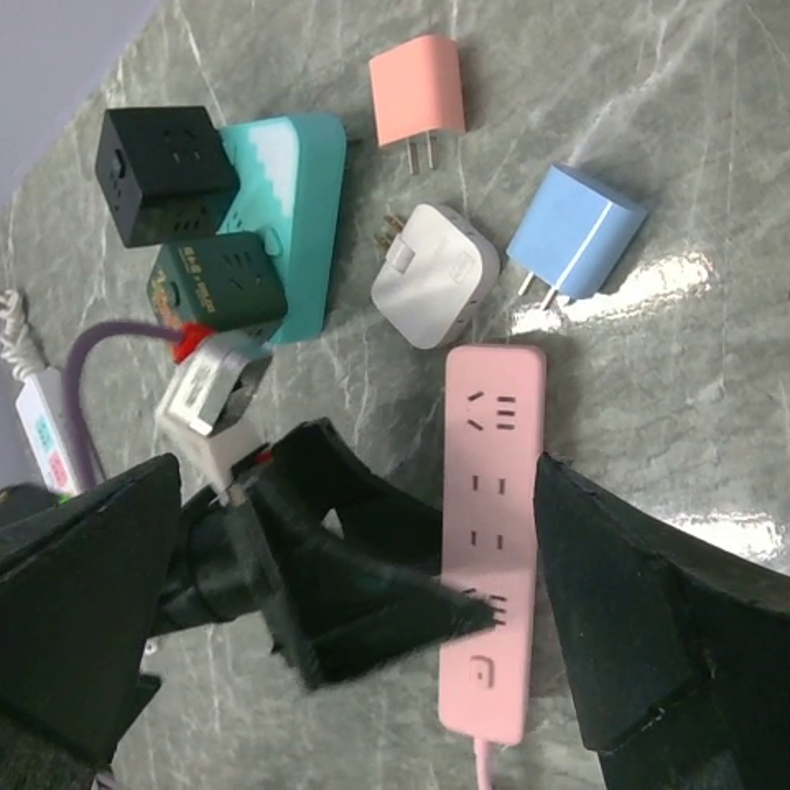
Prompt: To approach the black plug at (168, 180) from its side facing away from the gripper, should you come in from the left or right, in the camera's view?
Response: left

Prompt: If the white plug at (438, 272) and the blue plug at (578, 229) swapped places, which way would the white plug at (438, 272) have to move across the image, right or left?
Response: right

Prompt: Rotate the picture 270 degrees clockwise. Does the white plug at (438, 272) end up above or below the blue plug at (578, 229)?
Response: below

Prompt: To turn away from the black plug at (168, 180), should the wrist camera pan right or left?
Response: right

